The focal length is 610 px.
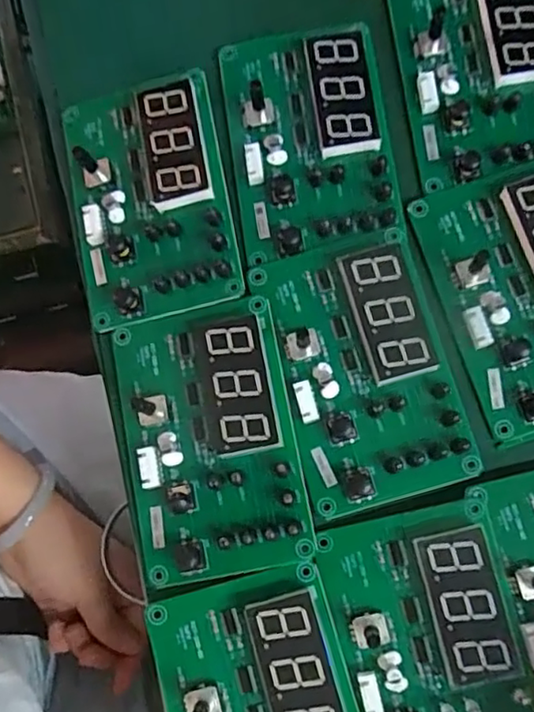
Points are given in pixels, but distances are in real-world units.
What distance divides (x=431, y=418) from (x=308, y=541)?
0.253 ft

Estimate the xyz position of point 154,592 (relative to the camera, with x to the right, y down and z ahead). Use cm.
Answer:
(-5.0, 10.4, 26.3)

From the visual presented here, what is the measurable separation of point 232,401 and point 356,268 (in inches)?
3.26

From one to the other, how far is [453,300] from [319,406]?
0.08 meters

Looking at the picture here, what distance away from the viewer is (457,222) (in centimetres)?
29.8

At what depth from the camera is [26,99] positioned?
71.8 cm

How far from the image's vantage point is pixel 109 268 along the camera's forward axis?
0.987 feet

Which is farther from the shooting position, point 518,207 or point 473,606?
point 518,207

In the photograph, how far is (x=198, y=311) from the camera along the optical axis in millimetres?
290

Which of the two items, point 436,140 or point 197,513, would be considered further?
point 436,140

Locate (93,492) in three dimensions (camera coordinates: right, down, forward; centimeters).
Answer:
(-11.9, 9.4, 41.4)

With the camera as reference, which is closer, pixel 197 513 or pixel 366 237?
pixel 197 513

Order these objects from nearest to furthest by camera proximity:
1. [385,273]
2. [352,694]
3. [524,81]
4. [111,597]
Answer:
[352,694] → [385,273] → [524,81] → [111,597]

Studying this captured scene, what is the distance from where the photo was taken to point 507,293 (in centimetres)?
28.7

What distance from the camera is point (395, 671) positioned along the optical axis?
24.4cm

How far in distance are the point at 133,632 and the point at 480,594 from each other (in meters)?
0.24

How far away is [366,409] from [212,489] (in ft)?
0.26

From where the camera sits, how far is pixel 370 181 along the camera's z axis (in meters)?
0.30

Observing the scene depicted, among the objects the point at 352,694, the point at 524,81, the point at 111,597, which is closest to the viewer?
the point at 352,694

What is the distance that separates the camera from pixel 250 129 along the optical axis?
0.31m

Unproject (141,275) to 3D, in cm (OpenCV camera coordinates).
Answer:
(-6.0, -3.8, 29.8)

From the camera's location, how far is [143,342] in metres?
0.29

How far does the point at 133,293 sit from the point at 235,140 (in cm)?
9.3
